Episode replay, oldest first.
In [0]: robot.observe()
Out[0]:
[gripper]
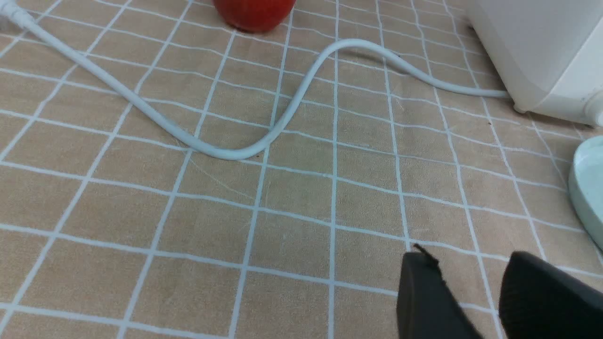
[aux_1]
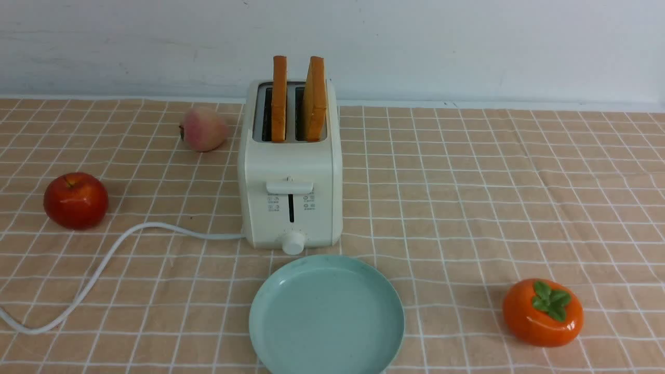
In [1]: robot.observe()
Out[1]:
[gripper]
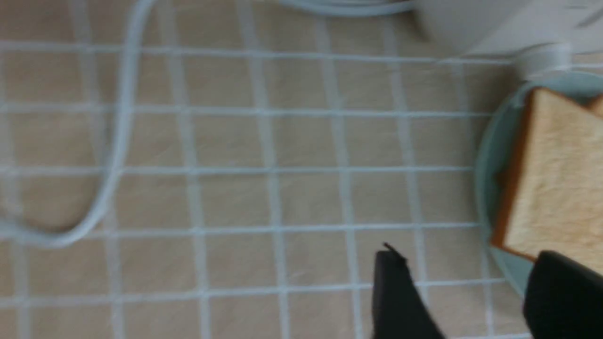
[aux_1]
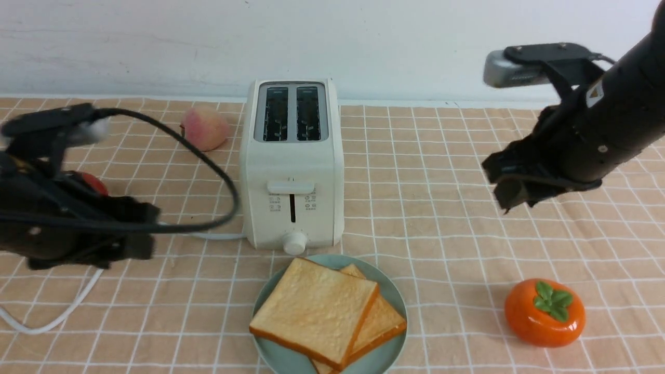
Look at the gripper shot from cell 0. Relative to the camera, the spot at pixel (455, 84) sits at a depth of 423 millimetres.
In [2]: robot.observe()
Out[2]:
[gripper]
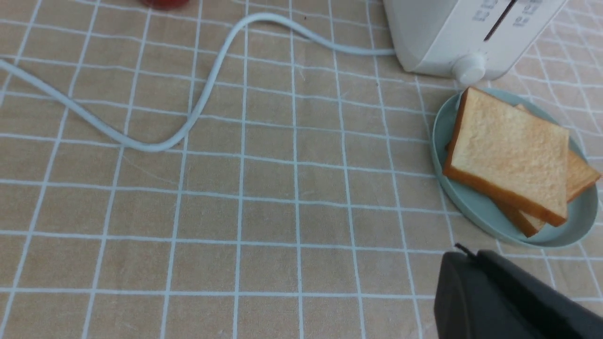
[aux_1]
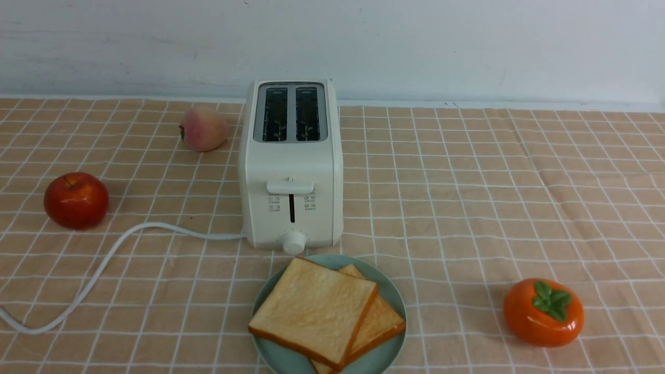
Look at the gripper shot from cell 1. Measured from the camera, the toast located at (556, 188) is 267 millimetres away.
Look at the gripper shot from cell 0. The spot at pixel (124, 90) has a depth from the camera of 298 millimetres.
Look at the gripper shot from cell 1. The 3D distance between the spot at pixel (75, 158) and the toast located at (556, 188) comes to 291 millimetres.
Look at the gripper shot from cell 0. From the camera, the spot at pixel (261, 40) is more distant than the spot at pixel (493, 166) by 53 millimetres.
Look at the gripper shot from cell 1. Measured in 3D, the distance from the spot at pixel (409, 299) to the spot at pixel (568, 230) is 225 millimetres.
